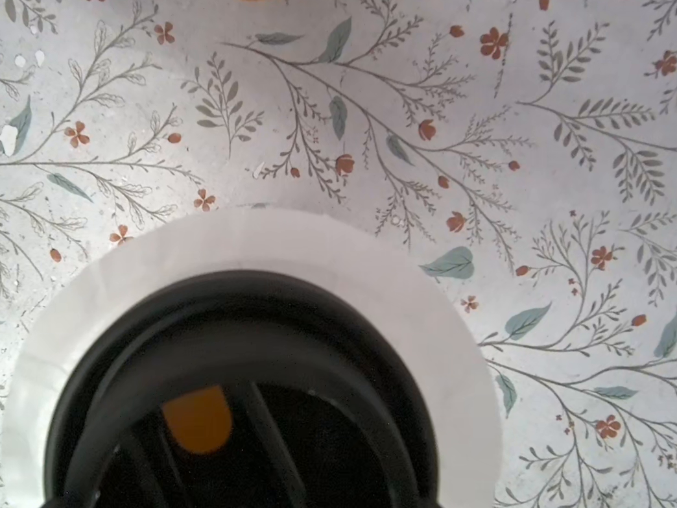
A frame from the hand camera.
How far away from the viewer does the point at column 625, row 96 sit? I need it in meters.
0.324 m

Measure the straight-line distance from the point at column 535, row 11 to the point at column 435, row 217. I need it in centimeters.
12.8 cm

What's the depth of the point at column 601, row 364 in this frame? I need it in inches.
13.1 in

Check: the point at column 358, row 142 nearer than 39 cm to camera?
Yes

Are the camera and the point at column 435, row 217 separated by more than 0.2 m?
Yes

